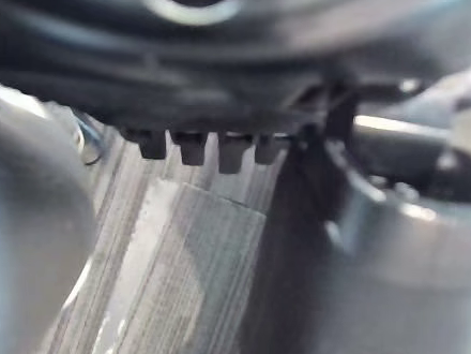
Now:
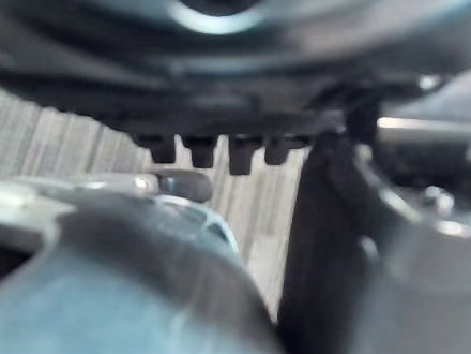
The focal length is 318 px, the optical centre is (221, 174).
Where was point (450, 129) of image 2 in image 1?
moved
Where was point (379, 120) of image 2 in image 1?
moved
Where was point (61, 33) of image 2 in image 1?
moved
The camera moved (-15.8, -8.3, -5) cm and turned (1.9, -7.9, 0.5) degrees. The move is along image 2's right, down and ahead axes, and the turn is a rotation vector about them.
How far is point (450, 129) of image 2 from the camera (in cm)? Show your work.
Same point in image 1: it moved, so can't triangulate
Estimated depth ≈ 5.2 cm
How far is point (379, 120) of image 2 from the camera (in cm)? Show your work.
Same point in image 1: it moved, so can't triangulate
Estimated depth ≈ 5.6 cm
